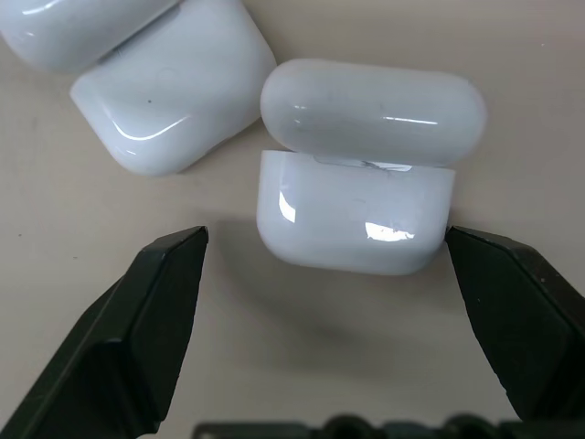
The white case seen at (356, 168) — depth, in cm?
8.4 cm
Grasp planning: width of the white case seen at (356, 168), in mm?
47 mm
